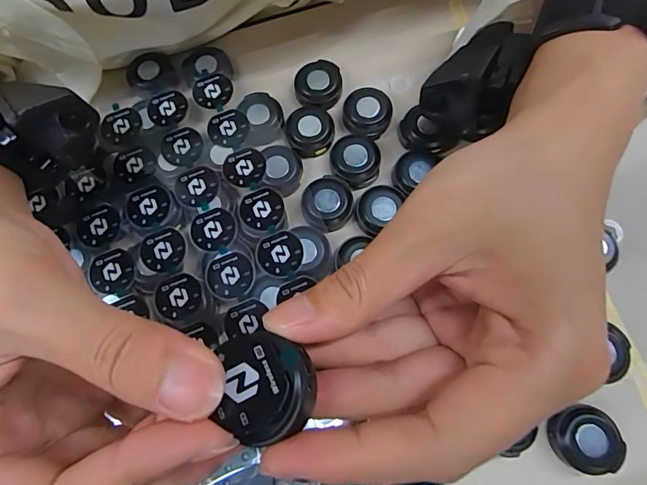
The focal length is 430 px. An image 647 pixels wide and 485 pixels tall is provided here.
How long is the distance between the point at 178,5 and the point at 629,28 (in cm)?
21.0

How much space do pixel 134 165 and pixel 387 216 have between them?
5.81 inches

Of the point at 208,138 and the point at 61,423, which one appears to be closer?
the point at 61,423

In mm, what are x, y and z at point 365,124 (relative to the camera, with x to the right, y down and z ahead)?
(25, -72, 253)

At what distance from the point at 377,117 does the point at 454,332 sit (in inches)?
6.06

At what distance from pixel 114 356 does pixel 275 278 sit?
123mm

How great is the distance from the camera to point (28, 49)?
200 millimetres

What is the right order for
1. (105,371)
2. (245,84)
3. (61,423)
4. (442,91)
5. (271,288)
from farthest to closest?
(245,84) → (271,288) → (442,91) → (61,423) → (105,371)

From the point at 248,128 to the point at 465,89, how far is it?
121 mm

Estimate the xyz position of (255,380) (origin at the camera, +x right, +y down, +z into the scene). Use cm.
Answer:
(-1.8, 3.7, 11.7)

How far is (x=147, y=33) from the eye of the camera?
242 mm

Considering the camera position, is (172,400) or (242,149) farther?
(242,149)

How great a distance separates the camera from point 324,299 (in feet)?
0.424

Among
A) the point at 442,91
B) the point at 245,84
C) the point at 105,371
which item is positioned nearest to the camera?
the point at 105,371

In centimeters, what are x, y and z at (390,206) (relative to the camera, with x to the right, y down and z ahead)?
(3.7, -2.1, 23.7)

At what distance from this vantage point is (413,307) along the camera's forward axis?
15.7cm

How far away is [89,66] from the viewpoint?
0.231m

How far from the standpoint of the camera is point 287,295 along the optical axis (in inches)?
8.87

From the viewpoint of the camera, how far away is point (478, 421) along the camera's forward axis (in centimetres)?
10.8

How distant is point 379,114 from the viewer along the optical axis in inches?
9.90

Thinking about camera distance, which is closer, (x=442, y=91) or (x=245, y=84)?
(x=442, y=91)

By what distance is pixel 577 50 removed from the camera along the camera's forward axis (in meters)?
0.157

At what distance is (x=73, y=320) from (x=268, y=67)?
0.686 feet
